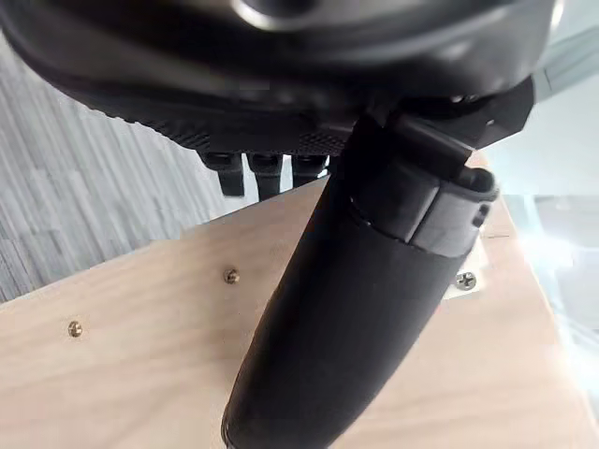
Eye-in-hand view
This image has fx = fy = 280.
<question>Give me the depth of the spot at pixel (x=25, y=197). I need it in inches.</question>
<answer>Roughly 29.7 inches.</answer>
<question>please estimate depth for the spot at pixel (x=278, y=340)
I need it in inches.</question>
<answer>Roughly 2.4 inches.</answer>
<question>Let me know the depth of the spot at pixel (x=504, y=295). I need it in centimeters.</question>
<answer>Roughly 8.8 centimeters.</answer>
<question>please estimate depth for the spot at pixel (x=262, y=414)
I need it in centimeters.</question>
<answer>Roughly 6.7 centimeters.</answer>
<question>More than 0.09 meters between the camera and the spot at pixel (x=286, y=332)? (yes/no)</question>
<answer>No.</answer>
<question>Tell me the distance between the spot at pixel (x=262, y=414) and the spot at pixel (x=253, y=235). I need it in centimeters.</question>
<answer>Roughly 6.6 centimeters.</answer>
